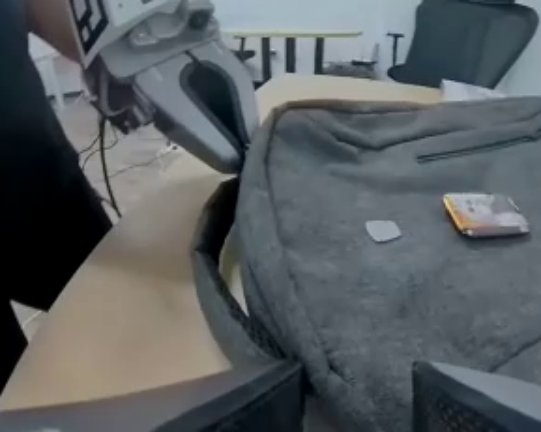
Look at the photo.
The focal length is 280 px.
- Please determine whether pixel (433, 55) is closer to the camera than pixel (145, 131). Reply YES or NO.
= YES.
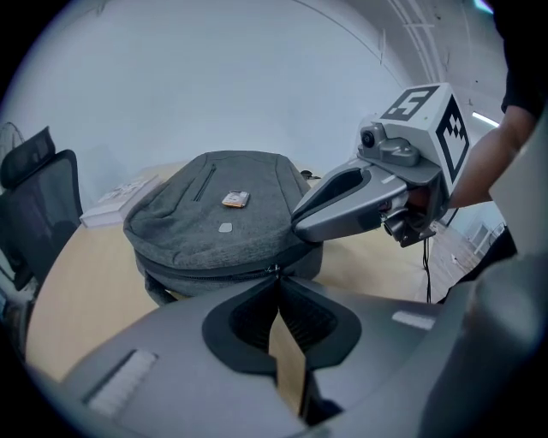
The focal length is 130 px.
- Please determine whether pixel (230, 119) is closer to the camera than pixel (318, 161). Reply YES or NO.
= YES.
